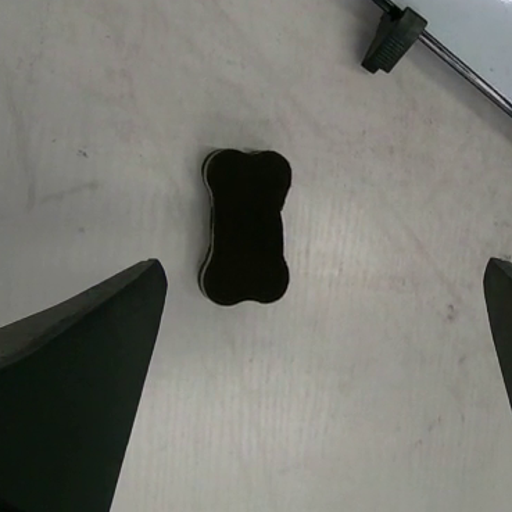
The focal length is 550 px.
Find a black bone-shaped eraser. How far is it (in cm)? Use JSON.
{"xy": [246, 225], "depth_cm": 24.7}
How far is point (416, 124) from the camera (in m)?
0.30
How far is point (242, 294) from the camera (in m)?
0.25
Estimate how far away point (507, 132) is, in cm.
32.4
